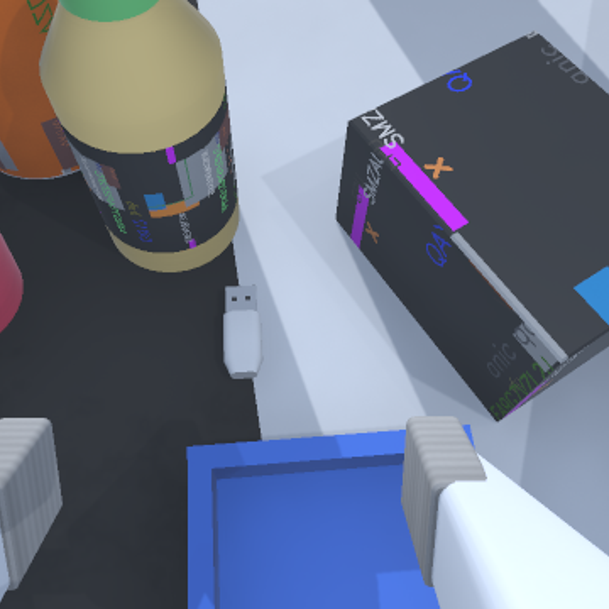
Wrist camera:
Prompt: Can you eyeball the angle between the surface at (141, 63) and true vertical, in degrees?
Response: 32

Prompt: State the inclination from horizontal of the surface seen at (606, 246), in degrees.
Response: 0

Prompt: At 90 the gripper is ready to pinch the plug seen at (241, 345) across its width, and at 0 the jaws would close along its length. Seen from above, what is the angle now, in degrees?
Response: 86

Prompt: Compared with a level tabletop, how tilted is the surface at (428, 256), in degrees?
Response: 90

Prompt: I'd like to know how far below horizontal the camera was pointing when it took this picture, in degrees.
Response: 63

